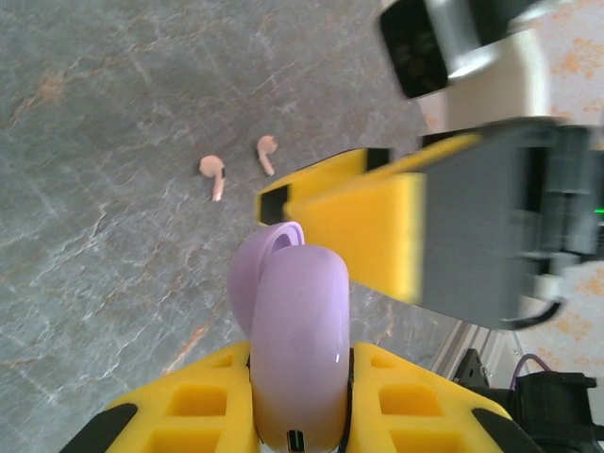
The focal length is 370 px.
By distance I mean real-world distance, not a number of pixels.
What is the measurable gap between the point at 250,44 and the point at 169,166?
16.3cm

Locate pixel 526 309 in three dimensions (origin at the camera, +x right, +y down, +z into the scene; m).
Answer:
(0.073, 0.026, 0.118)

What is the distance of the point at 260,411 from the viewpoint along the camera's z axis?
0.07 meters

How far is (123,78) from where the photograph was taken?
241 millimetres

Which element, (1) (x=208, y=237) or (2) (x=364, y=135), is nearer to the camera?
(1) (x=208, y=237)

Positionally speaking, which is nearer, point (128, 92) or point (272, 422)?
point (272, 422)

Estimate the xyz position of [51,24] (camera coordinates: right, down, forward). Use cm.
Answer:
(-14.5, -12.0, 21.6)

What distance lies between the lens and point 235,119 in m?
0.31

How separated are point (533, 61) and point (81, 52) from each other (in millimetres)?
242

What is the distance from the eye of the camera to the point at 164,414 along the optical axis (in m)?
0.06

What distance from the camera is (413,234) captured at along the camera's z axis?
97 mm

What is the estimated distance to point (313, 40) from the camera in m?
0.42

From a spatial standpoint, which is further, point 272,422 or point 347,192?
point 347,192

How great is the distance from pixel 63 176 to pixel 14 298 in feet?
0.22

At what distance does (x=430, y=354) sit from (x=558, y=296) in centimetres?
36.0

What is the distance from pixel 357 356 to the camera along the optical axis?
0.08 meters

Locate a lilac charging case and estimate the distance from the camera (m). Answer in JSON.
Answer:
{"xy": [300, 330], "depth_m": 0.068}

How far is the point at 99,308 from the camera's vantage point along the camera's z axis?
0.656 ft
